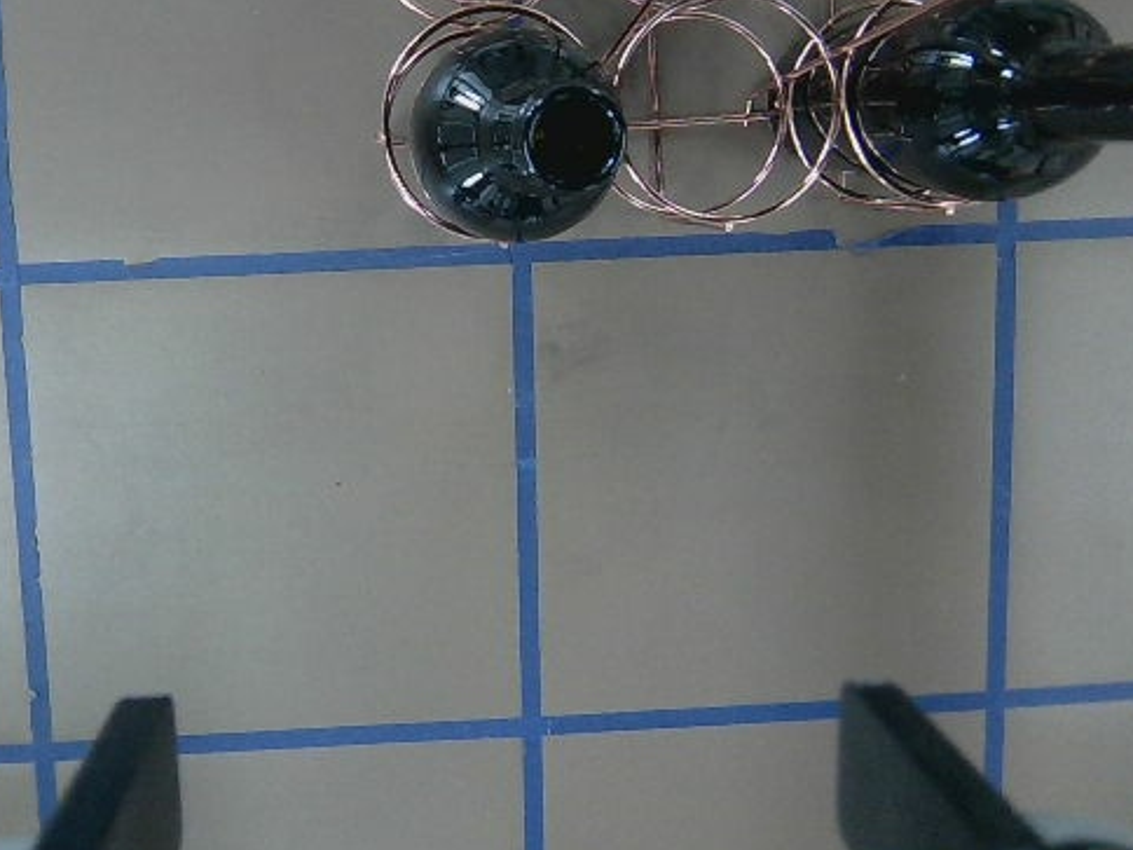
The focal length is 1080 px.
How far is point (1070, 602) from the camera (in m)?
0.549
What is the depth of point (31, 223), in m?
0.512
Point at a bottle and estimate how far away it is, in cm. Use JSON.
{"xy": [516, 120], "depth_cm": 27.0}
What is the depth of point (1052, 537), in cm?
54.5
